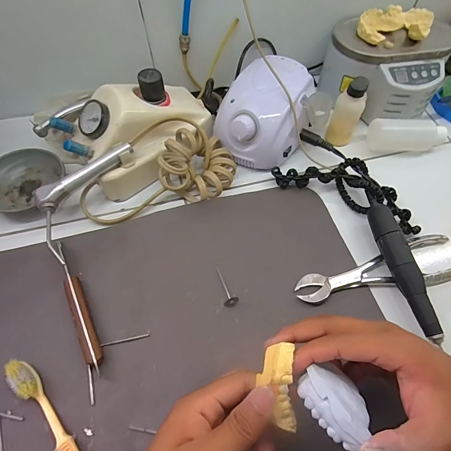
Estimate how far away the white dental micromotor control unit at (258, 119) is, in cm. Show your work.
Endpoints: (289, 57), (243, 166)
Physical size ≈ 15.6 cm
Size in pixels = sqrt((289 - 243)^2 + (166 - 57)^2) = 118 px
Focal length ≈ 310 px
Distance = focal length * physical size / size in pixels = 310 * 15.6 / 118 = 41.0 cm
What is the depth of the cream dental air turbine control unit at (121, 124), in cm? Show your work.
Endpoints: (100, 187), (201, 101)
Physical size ≈ 16.0 cm
Size in pixels = sqrt((201 - 100)^2 + (187 - 101)^2) = 133 px
Distance = focal length * physical size / size in pixels = 310 * 16.0 / 133 = 37.3 cm
